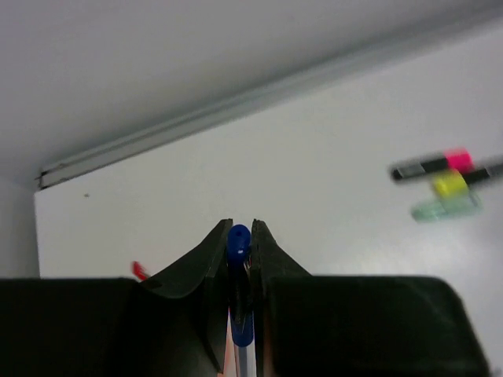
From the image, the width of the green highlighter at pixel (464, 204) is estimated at 3 centimeters.
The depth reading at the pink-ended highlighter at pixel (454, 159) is 43 centimeters.
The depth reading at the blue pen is 12 centimeters.
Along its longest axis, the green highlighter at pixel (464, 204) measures 9 centimeters.
